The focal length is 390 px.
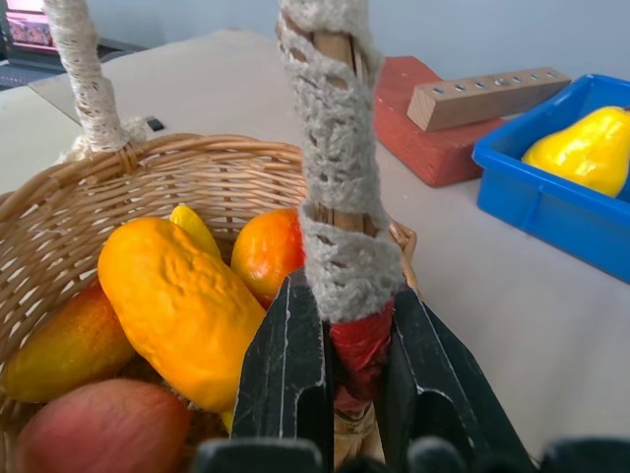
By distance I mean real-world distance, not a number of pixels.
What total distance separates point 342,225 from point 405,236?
0.128m

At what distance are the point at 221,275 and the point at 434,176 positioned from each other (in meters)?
0.266

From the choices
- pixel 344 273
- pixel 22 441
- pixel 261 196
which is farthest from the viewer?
pixel 261 196

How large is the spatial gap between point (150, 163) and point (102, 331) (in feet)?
0.317

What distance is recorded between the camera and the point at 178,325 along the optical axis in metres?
0.158

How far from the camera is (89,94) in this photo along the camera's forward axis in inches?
7.43

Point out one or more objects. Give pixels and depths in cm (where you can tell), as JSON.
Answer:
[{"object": "banana", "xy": [194, 229]}, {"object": "basket handle", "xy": [339, 227], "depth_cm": 6.1}]

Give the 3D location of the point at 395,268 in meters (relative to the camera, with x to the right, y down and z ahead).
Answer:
(0.014, 0.005, 0.064)

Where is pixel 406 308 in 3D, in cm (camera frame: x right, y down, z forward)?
(1.7, 1.3, 7.1)

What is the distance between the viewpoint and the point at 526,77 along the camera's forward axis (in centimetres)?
42.0

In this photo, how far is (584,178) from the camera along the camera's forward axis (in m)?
0.312

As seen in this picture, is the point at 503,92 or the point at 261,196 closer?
the point at 261,196

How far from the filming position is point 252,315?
6.14 inches

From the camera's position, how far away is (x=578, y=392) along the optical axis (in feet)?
0.757

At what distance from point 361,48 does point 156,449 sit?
15.4 centimetres

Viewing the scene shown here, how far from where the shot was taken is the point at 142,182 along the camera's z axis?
217 mm

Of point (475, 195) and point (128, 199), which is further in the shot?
point (475, 195)

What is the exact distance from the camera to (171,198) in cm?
23.9
